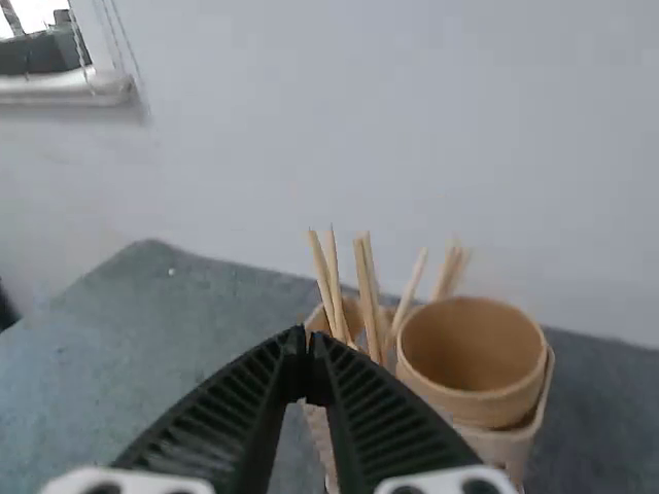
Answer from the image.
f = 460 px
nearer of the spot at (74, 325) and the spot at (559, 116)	the spot at (559, 116)
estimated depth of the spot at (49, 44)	24 inches
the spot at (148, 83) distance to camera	21 inches
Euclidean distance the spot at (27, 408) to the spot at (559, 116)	23 inches
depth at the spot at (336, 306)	12 inches
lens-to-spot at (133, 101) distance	22 inches
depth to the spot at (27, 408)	19 inches
